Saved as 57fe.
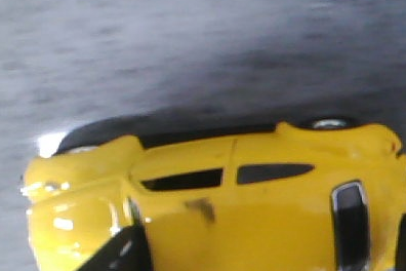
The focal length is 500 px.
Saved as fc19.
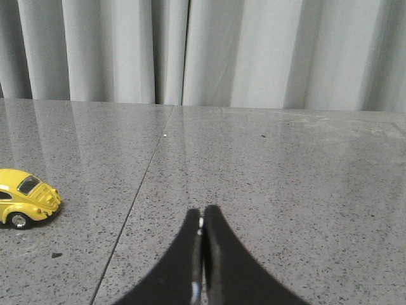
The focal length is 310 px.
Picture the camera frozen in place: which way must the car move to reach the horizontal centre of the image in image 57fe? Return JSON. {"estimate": "left"}
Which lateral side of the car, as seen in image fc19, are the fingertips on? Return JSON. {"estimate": "right"}
